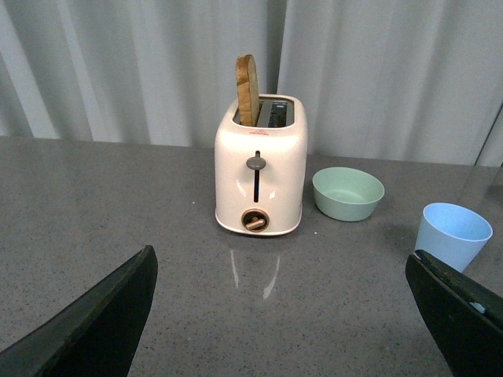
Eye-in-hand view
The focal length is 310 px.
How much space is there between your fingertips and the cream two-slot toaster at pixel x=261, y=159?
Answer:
Estimated at 29.3 cm.
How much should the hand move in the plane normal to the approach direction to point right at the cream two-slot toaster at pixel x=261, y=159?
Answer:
It's 0.4 cm right and 8.8 cm down.
